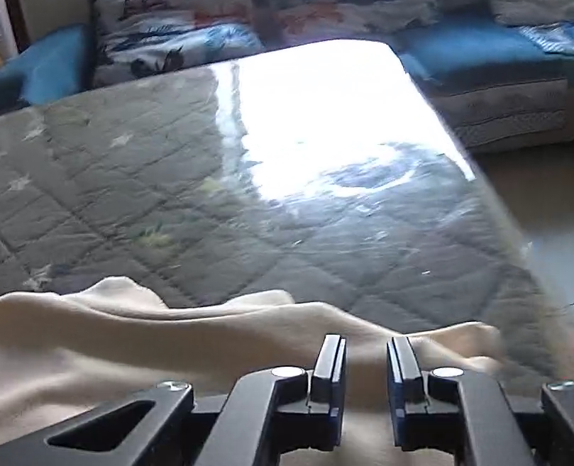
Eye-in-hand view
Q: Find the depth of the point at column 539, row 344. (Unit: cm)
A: Roughly 19.2 centimetres
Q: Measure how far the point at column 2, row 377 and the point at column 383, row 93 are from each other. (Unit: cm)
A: Roughly 35.8 centimetres
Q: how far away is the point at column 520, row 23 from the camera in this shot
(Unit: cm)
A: Roughly 167.3 centimetres
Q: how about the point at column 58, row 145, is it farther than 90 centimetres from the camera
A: No
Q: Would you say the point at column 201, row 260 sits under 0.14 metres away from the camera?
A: No
